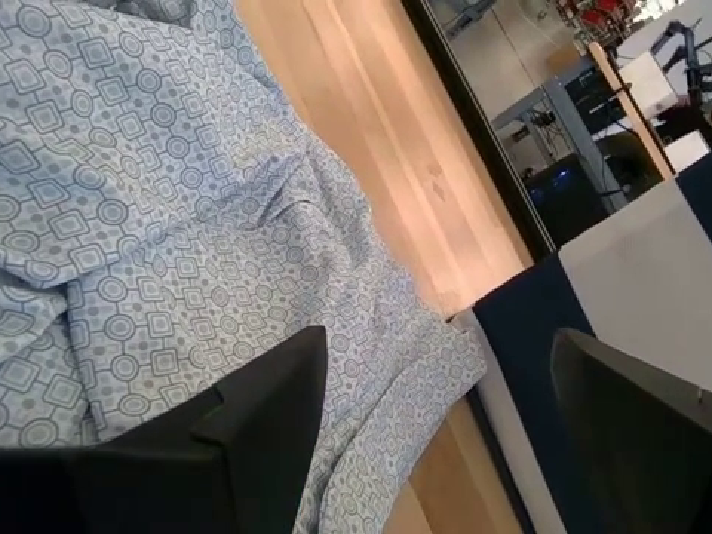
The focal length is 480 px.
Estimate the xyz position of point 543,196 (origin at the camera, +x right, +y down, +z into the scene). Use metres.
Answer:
(1.164, -0.437, 2.902)

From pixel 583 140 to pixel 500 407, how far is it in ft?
10.08

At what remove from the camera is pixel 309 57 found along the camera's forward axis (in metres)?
0.35

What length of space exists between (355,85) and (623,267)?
24.2cm

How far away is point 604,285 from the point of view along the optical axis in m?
0.23

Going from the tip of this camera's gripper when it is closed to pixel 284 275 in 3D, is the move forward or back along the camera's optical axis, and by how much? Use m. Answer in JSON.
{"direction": "forward", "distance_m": 0.091}

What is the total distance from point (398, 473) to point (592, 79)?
3.34m

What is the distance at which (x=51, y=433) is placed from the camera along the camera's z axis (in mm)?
119

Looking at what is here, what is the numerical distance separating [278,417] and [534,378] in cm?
22.7

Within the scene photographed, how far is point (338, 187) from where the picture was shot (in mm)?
274

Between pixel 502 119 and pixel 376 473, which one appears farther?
pixel 502 119

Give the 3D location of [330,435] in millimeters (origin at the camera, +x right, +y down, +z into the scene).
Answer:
(-8, 57, 165)

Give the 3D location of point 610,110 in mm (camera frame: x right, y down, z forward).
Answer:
(1596, -983, 2888)

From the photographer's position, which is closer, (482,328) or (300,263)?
(300,263)

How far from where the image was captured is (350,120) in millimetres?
345

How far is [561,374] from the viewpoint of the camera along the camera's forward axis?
0.325 feet

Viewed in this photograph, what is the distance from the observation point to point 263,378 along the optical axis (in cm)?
7.7

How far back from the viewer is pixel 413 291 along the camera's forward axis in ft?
0.94

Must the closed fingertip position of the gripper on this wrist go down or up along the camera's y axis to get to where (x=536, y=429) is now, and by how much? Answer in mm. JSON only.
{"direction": "down", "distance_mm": 74}

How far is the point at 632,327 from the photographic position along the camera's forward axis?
0.22 metres

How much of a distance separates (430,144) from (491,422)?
239 millimetres

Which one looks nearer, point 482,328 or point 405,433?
point 405,433

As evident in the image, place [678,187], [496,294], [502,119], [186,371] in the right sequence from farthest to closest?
1. [502,119]
2. [496,294]
3. [678,187]
4. [186,371]

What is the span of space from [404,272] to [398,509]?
0.13 metres

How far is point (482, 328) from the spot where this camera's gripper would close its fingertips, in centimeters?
19.1

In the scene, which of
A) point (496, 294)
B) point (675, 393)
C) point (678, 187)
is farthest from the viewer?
point (496, 294)

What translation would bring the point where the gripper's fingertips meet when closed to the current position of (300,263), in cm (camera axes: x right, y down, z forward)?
(-4.3, -2.0, 9.7)
